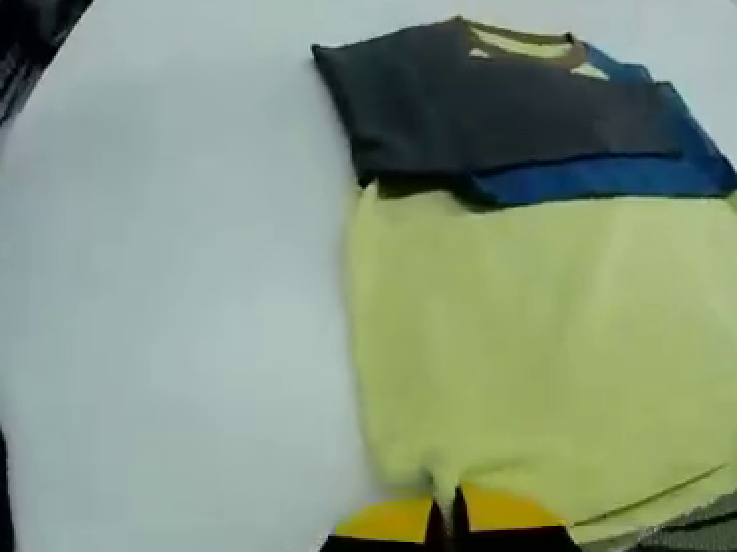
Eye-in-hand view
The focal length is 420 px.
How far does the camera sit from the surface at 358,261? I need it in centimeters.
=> It's roughly 21.5 cm from the lens.
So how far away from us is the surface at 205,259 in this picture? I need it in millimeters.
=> It's roughly 214 mm from the lens.
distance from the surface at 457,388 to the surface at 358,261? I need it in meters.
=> My estimate is 0.080 m.
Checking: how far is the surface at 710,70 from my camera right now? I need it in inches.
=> Approximately 15.4 in.
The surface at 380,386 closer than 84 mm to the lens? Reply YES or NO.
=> NO.
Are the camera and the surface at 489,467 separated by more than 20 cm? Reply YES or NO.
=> NO.
